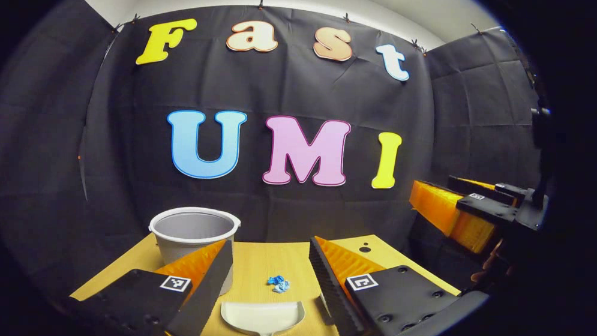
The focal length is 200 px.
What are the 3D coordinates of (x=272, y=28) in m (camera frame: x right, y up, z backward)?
(-0.088, 0.728, -0.659)

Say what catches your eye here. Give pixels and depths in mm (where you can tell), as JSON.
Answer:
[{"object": "pale round garbage bin", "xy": [194, 232], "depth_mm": 452}, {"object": "wooden desktop", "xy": [268, 262], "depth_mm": 609}, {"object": "white dustpan", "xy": [262, 316]}]

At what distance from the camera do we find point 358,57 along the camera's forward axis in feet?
2.50

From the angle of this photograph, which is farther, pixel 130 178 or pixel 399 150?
pixel 399 150

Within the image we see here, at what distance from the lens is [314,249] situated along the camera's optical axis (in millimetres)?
128

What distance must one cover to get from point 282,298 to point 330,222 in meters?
0.45

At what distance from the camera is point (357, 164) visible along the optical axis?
2.602 ft

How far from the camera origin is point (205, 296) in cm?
6.9

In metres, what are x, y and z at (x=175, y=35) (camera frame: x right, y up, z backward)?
(-0.548, 0.722, -0.553)

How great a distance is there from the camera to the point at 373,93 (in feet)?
2.56

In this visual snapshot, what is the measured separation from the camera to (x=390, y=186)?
836mm

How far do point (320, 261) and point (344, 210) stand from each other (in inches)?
29.14

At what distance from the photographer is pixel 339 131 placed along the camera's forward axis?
0.76 m

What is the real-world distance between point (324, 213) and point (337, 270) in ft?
2.38

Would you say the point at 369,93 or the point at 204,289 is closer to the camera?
the point at 204,289

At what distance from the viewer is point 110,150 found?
1.745ft

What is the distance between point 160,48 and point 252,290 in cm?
115.1
